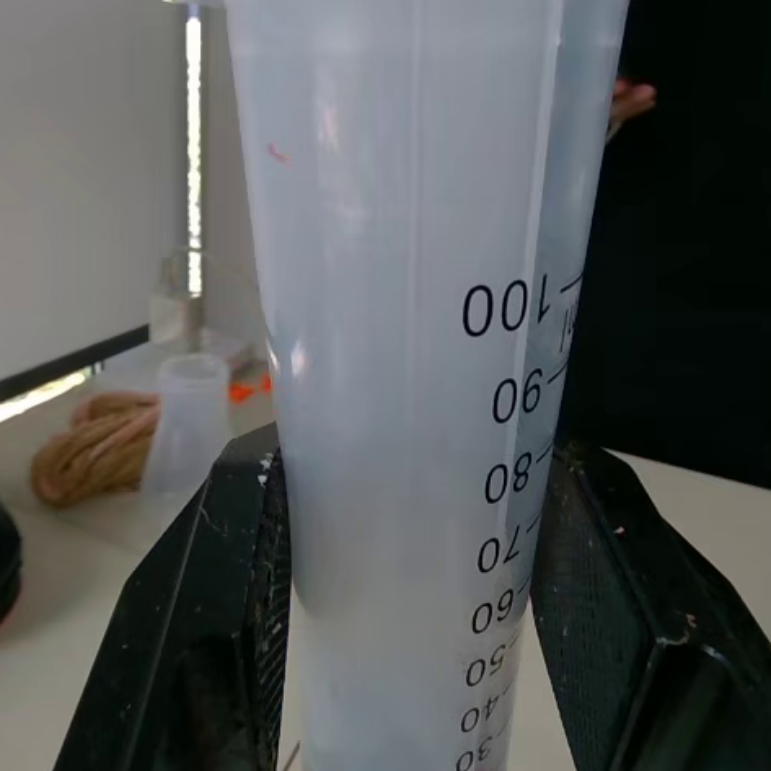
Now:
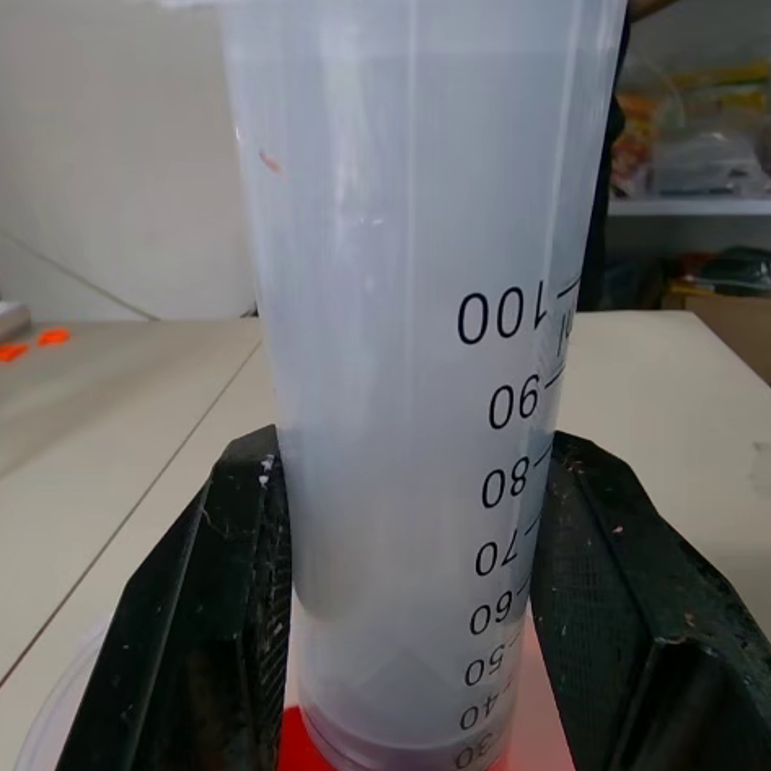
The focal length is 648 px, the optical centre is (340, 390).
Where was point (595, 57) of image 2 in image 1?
on the gripper
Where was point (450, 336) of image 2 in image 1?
moved
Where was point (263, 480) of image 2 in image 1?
on the gripper
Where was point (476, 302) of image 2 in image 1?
moved
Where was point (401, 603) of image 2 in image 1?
moved
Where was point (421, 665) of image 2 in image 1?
moved
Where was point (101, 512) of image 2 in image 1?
hidden
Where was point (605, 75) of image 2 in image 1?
on the gripper
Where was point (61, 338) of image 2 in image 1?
hidden
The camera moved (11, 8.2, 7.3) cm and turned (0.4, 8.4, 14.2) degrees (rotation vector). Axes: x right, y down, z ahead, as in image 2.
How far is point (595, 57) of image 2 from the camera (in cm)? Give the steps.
Match in image 1: it moves with the camera, so can't triangulate
Depth ~ 6.1 cm
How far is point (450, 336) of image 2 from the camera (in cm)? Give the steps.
Match in image 1: it moved, so can't triangulate
Depth ~ 6.5 cm
